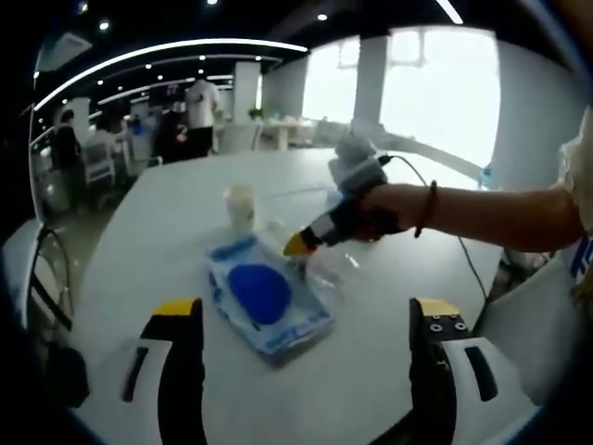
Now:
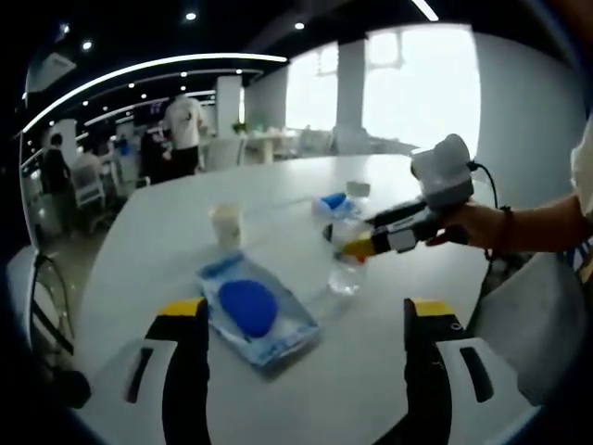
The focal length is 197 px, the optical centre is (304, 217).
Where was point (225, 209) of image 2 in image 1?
[241, 191]
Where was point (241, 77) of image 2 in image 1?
[260, 64]
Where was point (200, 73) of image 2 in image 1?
[219, 58]
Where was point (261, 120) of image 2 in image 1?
[278, 108]
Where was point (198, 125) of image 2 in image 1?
[213, 108]
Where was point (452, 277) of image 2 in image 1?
[461, 280]
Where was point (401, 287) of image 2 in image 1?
[412, 285]
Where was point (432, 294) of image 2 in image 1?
[441, 294]
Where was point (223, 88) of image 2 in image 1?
[241, 74]
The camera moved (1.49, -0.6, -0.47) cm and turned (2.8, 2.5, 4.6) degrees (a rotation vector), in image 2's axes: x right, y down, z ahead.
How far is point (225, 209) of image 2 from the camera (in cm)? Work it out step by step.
Same point in image 1: (241, 191)
Lens distortion: small
With the camera's turn undone = (241, 191) rotated by (-2.8, -2.5, -4.6) degrees = (230, 206)
Parallax in x = 230 - 225 = 5 px, too small to triangulate
Depth ~ 39.3 cm
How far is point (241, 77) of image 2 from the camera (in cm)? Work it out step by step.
Same point in image 1: (260, 64)
Lens distortion: too large to triangulate
Depth ~ 442.4 cm
